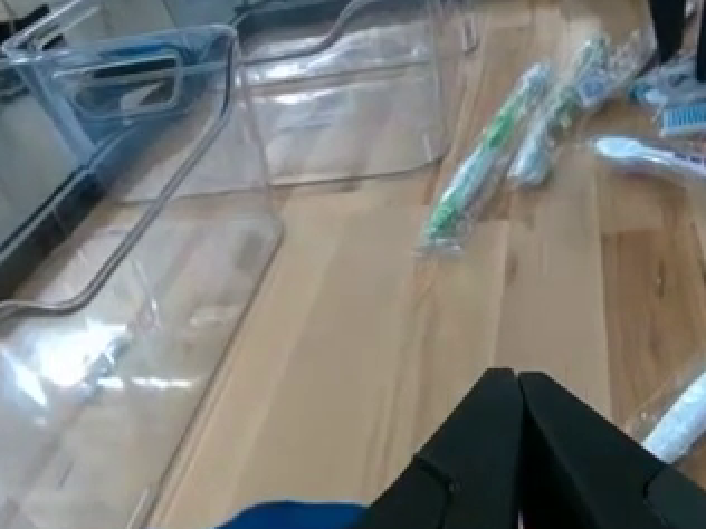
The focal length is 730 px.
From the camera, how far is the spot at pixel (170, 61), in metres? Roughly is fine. 0.40 metres.
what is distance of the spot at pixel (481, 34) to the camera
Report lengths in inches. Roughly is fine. Around 23 inches.
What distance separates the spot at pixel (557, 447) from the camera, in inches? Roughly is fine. 3 inches, roughly.
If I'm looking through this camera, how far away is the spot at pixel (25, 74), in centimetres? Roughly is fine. That's 43 centimetres.
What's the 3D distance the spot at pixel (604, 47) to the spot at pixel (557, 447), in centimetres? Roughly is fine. Estimated: 47 centimetres.
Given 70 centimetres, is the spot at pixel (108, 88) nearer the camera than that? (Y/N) Y.
